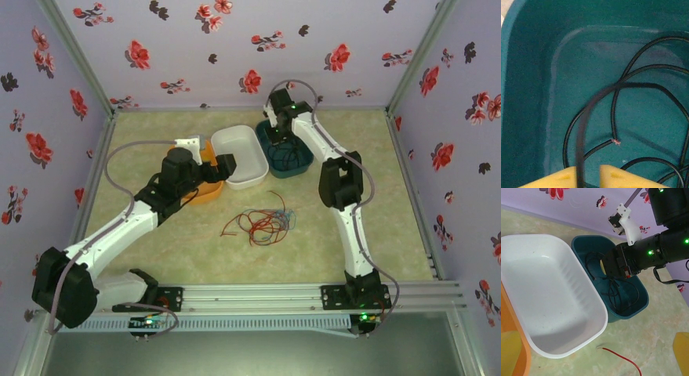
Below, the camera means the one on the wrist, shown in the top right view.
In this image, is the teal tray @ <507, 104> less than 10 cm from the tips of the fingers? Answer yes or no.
yes
